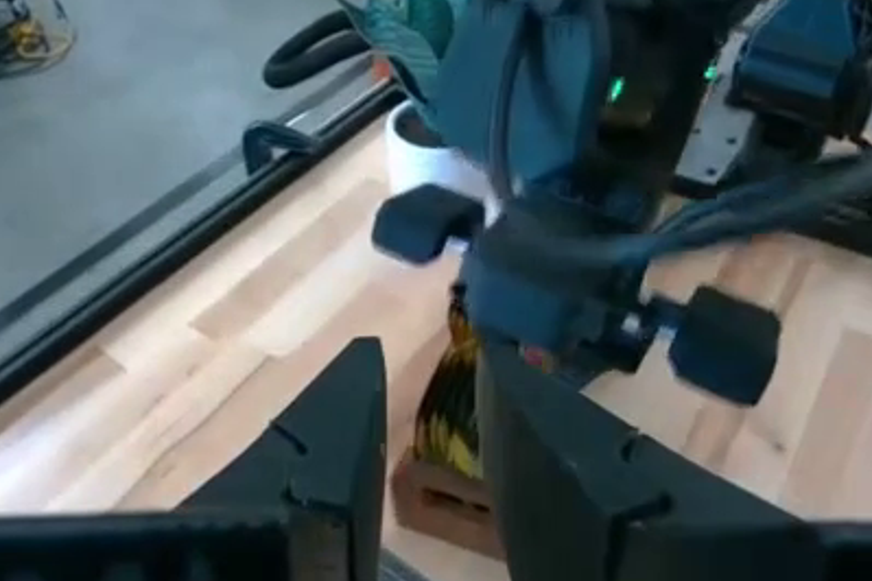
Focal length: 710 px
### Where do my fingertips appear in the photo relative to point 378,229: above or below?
below

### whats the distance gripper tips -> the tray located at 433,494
approx 293 millimeters

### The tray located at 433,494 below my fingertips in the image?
yes

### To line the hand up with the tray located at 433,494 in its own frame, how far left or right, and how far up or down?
21 millimeters right; 198 millimeters down

